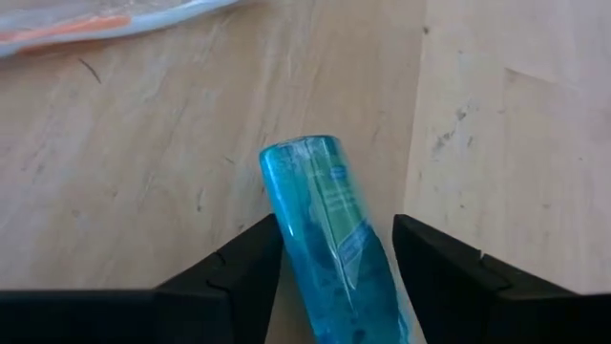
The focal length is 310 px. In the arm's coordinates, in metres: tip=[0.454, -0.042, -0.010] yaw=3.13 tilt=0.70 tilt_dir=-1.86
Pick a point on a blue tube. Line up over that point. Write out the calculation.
Blue tube: at (328, 220)
Where the gripper would land: (337, 226)
Gap right in the picture: about -0.010 m
Gap up in the picture: about -0.002 m
Picture right, in the arm's axes = (cos(yaw), sin(yaw)) = (cos(3.13), sin(3.13)) = (-1.000, 0.012)
Picture up, in the arm's axes = (-sin(yaw), cos(yaw)) = (-0.012, -1.000)
Move = gap right * picture right + gap up * picture up = -0.010 * (-1.000, 0.012) + (-0.002) * (-0.012, -1.000) = (0.010, 0.002) m
Goal = tip + move = (0.454, -0.042) + (0.010, 0.002) = (0.464, -0.040) m
Distance to move = sqrt(0.010^2 + 0.002^2) = 0.010 m
Lined up already (within 0.02 m)? 0.010 < 0.02, so yes
